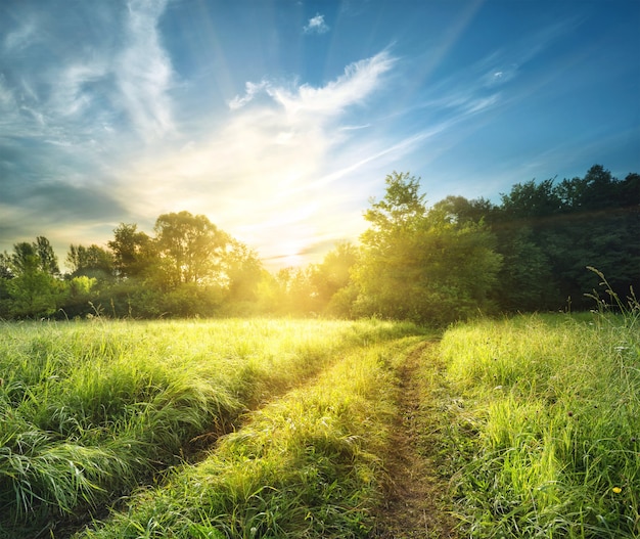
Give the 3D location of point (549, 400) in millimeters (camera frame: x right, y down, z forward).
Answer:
(3175, 1810, 3789)

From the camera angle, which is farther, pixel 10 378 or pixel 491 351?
pixel 491 351

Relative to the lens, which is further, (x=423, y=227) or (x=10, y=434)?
(x=423, y=227)

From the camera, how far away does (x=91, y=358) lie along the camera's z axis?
4477 mm

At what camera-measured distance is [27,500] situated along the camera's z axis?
2537 mm

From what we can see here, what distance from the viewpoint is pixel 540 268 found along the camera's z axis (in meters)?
28.4

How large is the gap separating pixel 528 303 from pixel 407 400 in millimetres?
31632

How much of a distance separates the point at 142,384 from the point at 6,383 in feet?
4.88

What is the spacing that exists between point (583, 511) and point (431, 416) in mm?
2150

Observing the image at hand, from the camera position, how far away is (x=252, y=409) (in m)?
4.73

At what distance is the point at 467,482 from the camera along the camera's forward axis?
2.74 meters

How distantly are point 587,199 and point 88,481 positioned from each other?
46.1 metres

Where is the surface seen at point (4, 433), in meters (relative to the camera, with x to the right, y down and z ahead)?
(-3.25, 1.69, 2.82)

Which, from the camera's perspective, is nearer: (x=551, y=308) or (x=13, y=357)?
(x=13, y=357)

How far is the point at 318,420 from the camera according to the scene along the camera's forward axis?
11.3 feet

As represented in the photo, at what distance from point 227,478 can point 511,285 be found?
33135mm

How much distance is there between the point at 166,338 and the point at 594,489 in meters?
7.14

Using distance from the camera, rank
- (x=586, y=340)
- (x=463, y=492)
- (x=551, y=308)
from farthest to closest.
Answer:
1. (x=551, y=308)
2. (x=586, y=340)
3. (x=463, y=492)

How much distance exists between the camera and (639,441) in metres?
2.48

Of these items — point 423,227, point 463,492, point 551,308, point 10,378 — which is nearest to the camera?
point 463,492

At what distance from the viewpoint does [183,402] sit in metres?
4.11

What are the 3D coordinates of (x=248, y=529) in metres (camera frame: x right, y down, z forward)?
(-0.55, 1.99, 2.10)

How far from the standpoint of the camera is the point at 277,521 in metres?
2.25
